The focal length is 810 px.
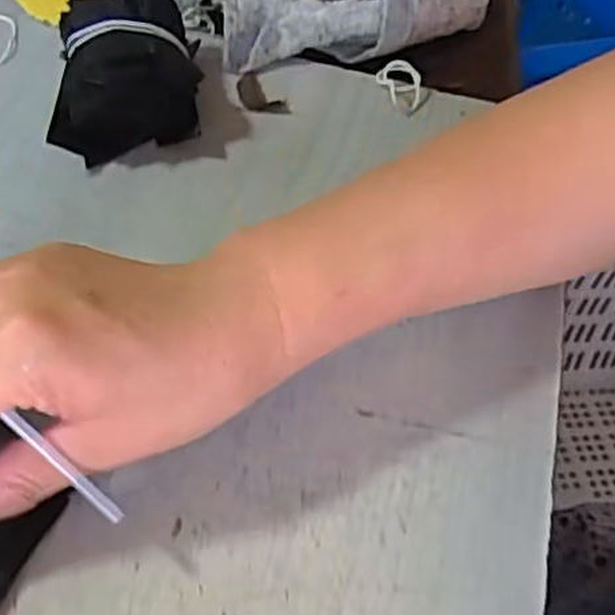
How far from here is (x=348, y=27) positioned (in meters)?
0.450

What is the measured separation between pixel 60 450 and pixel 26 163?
0.182 metres

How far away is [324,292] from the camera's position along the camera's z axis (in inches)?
10.83

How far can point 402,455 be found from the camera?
0.319 meters

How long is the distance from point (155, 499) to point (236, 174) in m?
0.172

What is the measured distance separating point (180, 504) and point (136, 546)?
2.1 centimetres

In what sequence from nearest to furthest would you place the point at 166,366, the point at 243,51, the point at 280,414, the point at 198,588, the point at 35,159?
the point at 166,366, the point at 198,588, the point at 280,414, the point at 35,159, the point at 243,51

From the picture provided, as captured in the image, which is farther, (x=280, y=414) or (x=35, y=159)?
(x=35, y=159)

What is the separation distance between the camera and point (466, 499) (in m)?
0.311

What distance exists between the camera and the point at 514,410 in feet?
1.106

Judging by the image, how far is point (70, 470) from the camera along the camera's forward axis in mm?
255

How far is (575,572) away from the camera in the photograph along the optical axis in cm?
46.7

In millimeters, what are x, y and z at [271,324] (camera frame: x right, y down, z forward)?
(-13, 5, 269)

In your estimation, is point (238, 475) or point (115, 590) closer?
point (115, 590)

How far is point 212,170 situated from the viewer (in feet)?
1.301

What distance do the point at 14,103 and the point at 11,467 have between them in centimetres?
22.8

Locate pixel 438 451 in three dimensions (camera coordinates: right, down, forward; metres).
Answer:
(0.048, 0.054, 0.321)

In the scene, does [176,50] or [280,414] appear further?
[176,50]

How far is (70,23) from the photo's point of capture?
395 millimetres

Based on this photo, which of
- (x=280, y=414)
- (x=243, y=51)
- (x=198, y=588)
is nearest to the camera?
(x=198, y=588)

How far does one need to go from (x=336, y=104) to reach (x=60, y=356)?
0.257 metres

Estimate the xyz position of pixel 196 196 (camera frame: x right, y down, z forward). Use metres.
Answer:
(-0.054, -0.053, 0.383)
